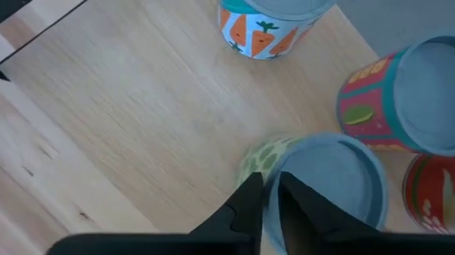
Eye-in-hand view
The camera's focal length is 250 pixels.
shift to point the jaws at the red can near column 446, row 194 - right 119 millimetres, down 34 millimetres
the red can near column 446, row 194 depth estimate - 163 millimetres
